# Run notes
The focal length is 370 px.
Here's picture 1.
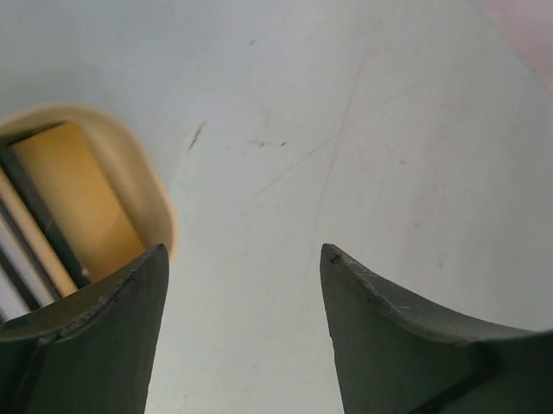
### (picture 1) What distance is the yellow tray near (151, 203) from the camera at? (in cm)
22.1 cm

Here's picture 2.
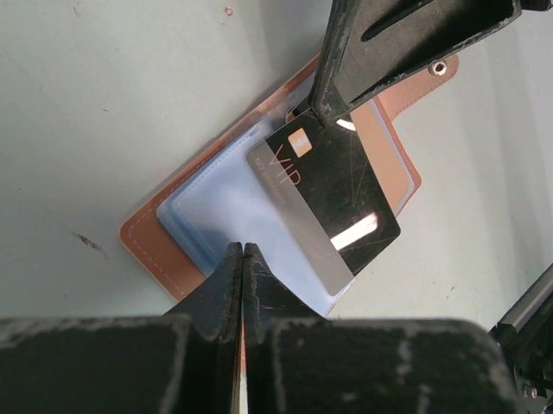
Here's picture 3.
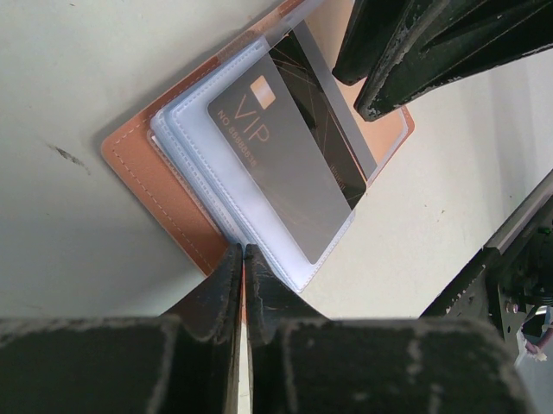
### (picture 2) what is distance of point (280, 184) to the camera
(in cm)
16.6 cm

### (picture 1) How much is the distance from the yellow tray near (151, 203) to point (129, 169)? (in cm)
2.4 cm

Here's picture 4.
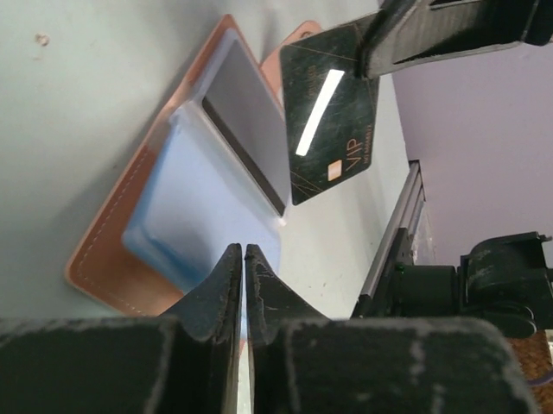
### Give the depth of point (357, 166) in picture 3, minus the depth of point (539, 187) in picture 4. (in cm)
-42.8 cm

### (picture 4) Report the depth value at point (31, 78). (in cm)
11.0 cm

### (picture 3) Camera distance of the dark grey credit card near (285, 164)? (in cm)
15.6 cm

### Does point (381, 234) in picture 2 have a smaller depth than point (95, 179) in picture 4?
No

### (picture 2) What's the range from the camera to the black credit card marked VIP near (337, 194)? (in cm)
18.2 cm

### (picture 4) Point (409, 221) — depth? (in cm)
56.5 cm

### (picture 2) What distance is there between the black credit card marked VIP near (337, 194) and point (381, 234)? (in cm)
3.6 cm

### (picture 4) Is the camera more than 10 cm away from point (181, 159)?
Yes

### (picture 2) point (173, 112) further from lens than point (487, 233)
No

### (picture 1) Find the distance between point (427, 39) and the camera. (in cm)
35.7 cm

